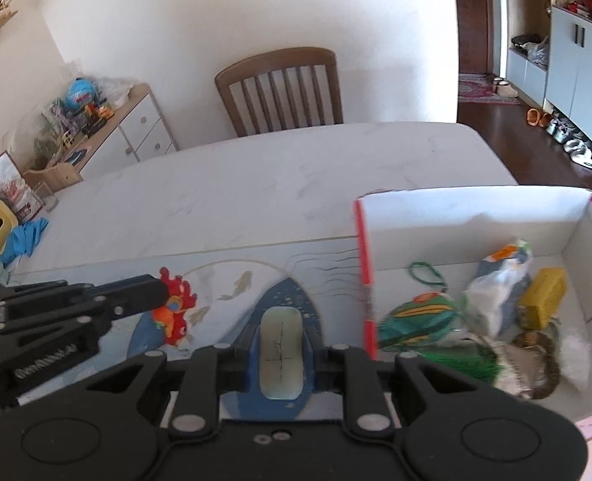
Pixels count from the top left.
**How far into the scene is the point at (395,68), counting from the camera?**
108.7 centimeters

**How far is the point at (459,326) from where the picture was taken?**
25.5 centimeters

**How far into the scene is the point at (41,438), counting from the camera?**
3.6 centimeters

